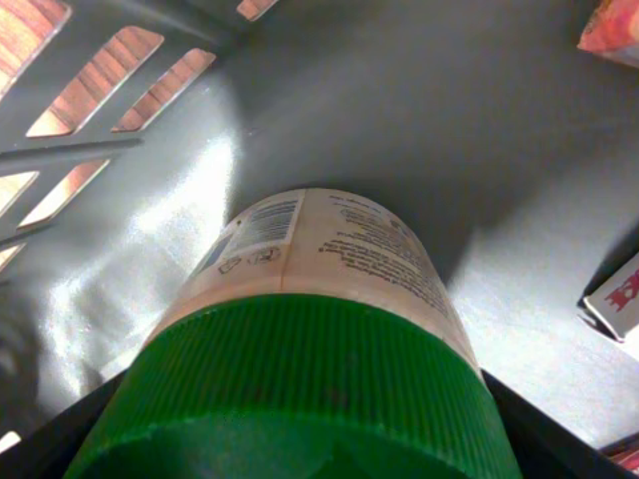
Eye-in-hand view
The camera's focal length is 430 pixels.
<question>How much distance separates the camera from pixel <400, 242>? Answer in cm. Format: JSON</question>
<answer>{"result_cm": 10.3}</answer>
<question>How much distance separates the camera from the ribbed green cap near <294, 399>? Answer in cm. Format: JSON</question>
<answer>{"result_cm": 5.3}</answer>
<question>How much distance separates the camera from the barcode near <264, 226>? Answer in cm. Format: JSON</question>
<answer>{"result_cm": 9.8}</answer>
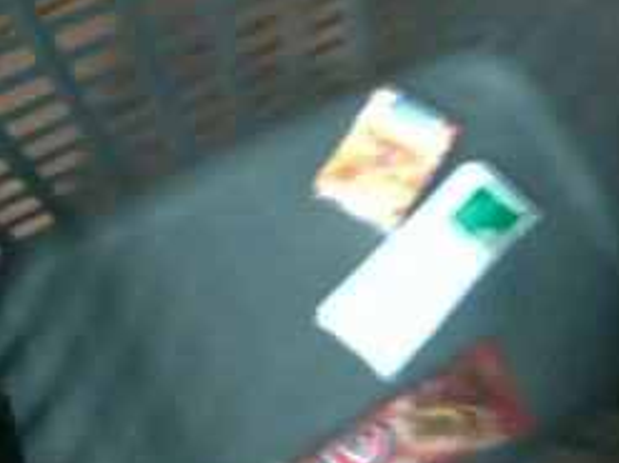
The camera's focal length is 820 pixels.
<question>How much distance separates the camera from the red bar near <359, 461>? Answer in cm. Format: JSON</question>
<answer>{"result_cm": 42.5}</answer>
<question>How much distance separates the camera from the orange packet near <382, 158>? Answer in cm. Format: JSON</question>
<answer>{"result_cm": 46.0}</answer>
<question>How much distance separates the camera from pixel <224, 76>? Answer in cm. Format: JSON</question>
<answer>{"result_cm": 41.2}</answer>
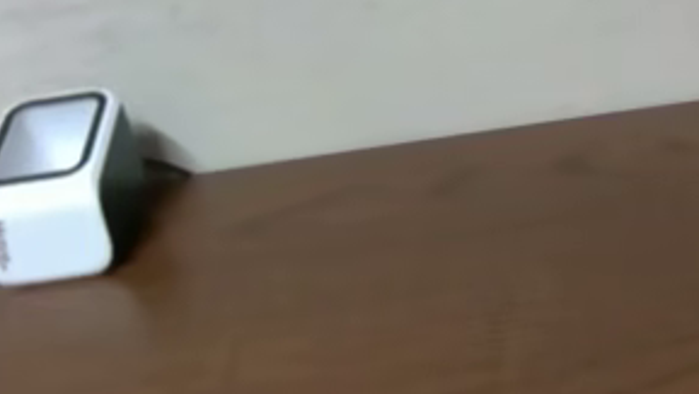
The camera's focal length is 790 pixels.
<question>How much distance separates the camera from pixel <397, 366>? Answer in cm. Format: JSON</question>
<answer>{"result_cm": 39.0}</answer>
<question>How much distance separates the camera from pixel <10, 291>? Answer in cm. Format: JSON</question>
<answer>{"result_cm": 54.4}</answer>
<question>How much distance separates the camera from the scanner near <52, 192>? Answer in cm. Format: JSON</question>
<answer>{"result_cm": 51.0}</answer>
